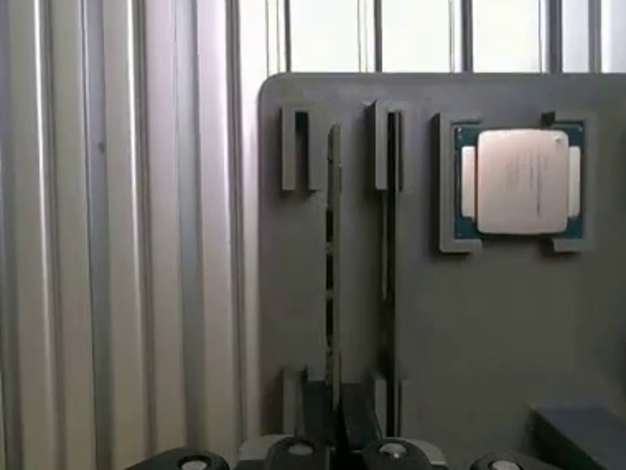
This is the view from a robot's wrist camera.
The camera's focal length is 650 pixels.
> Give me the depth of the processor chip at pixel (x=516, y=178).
10.5 inches.
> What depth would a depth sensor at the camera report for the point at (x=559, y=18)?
11.4 inches.
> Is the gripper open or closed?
Nearly closed, around the thin board
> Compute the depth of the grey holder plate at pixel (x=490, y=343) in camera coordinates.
11.1 inches.
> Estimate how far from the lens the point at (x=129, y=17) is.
10.8 inches.
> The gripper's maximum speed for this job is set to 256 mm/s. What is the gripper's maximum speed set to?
256 mm/s
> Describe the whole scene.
A grey holder plate rests on a ribbed metal surface. A processor chip with a silvery lid sits in a square holder on the right, and a thin board stands on edge in the slots to its left. Dark gripper parts show at the bottom, reaching toward the thin board.
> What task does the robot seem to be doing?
It seems to be picking up or placing a thin upright board in a slotted holder.
